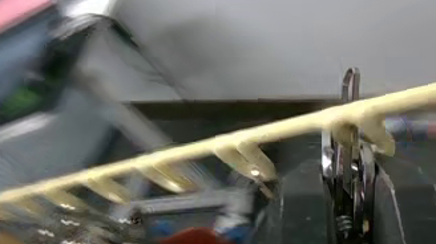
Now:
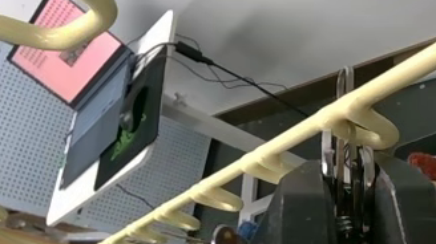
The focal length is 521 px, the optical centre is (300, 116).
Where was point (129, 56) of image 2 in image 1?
[52, 14]
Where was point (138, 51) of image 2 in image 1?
[66, 12]
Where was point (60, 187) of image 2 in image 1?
out of view
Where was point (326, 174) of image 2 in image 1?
on the gripper
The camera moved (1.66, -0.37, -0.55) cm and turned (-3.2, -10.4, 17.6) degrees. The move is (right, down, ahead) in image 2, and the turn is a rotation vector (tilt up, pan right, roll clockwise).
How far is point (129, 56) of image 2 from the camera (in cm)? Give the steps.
Match in image 1: (52, 14)
Lens distortion: small
With the camera's turn undone = (52, 14) rotated by (3.2, 10.4, -17.6) degrees = (135, 53)
Shift in x = 135 − 129 = 6 px, too small to triangulate
Estimated depth ≈ 109.5 cm
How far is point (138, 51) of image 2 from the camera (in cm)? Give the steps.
Match in image 1: (66, 12)
Lens distortion: small
With the camera's turn undone = (66, 12) rotated by (3.2, 10.4, -17.6) degrees = (146, 47)
Shift in x = 146 − 138 = 8 px, too small to triangulate
Estimated depth ≈ 108.2 cm
